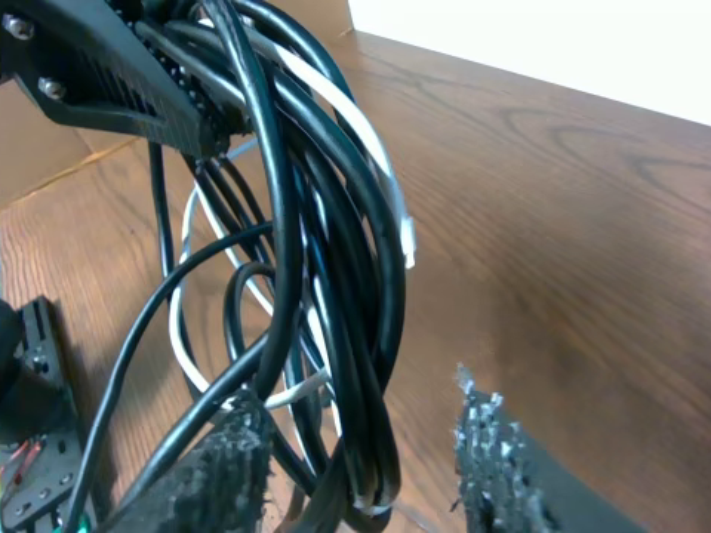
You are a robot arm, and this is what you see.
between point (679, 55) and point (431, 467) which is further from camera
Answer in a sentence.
Of point (679, 55) and point (431, 467), the more remote from the camera is point (679, 55).
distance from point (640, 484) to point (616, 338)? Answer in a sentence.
A straight line from point (640, 484) to point (616, 338) would be 12.0 centimeters long.
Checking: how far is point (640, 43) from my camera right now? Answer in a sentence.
Relative to the camera, point (640, 43) sits at a depth of 57.3 centimeters.
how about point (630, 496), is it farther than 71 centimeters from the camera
No.
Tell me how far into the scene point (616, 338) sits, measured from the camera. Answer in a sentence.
The z-distance from the camera to point (616, 338) is 40.0 centimeters.
